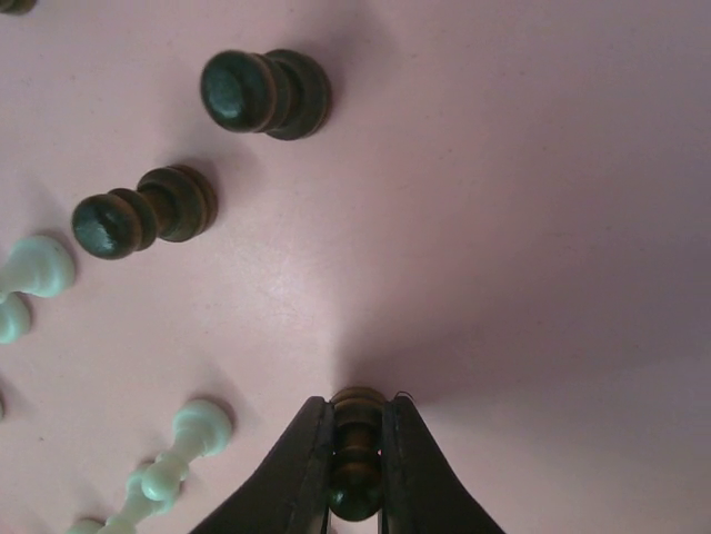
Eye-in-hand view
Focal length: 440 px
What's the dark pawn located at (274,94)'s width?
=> 1.1 cm
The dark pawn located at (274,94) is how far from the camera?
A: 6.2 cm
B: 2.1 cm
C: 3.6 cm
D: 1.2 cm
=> A
